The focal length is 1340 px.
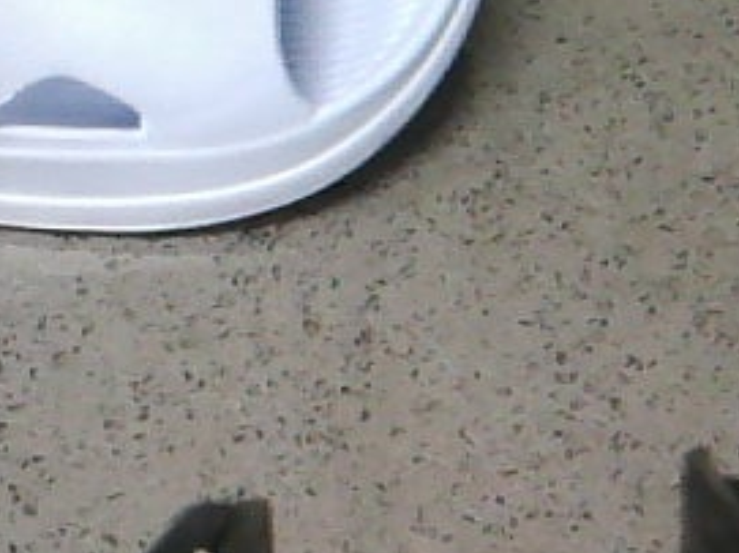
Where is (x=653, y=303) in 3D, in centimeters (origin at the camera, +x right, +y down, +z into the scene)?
(6.1, 0.6, 28.6)

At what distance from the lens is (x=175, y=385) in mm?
277

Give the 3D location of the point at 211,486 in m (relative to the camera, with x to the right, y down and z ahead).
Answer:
(-0.030, 0.041, 0.264)

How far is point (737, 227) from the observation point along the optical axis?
0.297 metres

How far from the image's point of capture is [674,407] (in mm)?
273

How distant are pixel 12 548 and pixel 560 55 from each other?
0.553ft

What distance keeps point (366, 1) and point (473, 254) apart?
64 mm

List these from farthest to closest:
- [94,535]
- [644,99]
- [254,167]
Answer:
[644,99] → [254,167] → [94,535]

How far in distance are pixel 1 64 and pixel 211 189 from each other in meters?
0.049

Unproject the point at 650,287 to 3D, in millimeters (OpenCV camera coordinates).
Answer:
(61, 2, 289)

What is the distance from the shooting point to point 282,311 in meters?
0.286

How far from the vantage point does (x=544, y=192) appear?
30.3cm

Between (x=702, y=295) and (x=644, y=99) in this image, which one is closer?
(x=702, y=295)

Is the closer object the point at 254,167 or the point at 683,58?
the point at 254,167

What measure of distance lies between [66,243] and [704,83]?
0.154 meters

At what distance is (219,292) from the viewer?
0.949 feet

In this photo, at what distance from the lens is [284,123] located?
28.3 cm

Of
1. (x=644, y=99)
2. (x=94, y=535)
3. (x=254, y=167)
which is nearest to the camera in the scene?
(x=94, y=535)

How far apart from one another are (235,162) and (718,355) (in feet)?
0.359

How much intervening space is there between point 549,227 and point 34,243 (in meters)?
0.113

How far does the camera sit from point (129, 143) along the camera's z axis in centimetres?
28.1

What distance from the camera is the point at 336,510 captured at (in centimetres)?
26.1

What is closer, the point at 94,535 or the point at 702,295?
the point at 94,535
